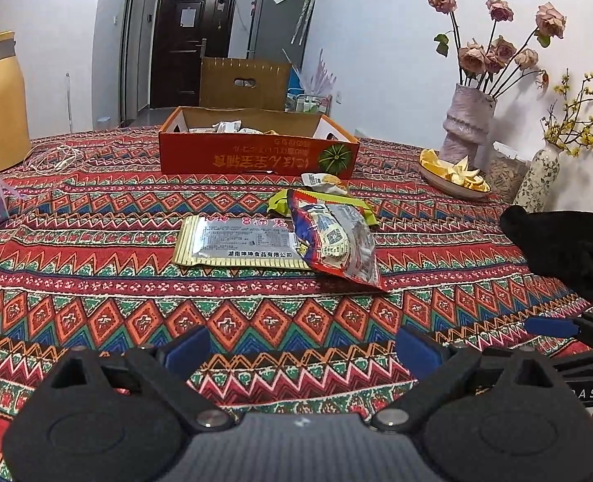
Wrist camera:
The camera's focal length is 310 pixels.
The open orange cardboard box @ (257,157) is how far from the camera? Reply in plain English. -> Along the camera's viewing axis, the open orange cardboard box @ (257,157) is 48 centimetres out.
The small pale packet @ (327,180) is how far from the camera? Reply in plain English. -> Along the camera's viewing axis, the small pale packet @ (327,180) is 48 centimetres out.
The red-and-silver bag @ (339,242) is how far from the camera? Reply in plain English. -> Along the camera's viewing axis, the red-and-silver bag @ (339,242) is 29 centimetres out.
